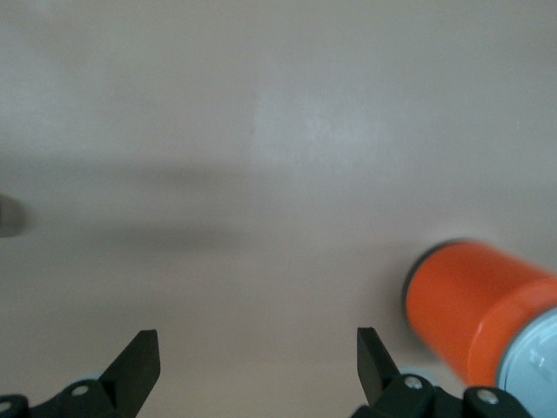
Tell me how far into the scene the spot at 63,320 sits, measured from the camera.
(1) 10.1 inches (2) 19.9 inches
2
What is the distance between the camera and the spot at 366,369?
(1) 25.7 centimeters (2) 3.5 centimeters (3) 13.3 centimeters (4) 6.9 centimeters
3
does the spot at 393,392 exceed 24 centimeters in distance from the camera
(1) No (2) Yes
1
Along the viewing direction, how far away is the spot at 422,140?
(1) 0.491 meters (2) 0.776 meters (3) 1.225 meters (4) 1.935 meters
1
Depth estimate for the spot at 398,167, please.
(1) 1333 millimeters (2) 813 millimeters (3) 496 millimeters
3
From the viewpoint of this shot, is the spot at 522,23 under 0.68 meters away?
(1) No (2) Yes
2
